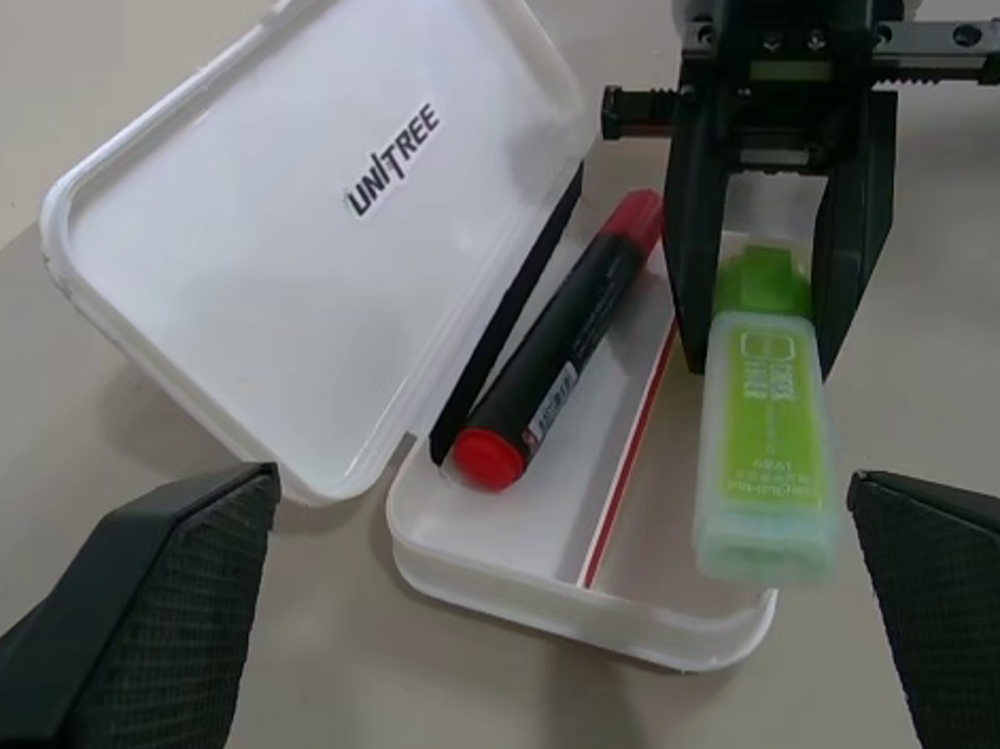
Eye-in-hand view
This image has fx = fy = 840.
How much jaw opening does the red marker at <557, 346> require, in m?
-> 0.017 m.
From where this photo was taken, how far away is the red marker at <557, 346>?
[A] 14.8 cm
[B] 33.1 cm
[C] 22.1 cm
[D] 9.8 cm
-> C
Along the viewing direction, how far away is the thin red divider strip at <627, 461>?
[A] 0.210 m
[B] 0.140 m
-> A
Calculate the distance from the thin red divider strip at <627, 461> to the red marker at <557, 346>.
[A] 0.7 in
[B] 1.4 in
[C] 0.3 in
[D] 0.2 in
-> B
